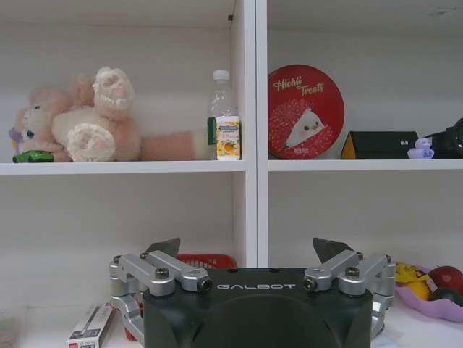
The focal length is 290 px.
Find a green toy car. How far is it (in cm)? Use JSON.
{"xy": [32, 155], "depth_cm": 49.6}
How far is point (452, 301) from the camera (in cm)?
59.3
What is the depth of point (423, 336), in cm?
55.4
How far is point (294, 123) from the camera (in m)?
0.642
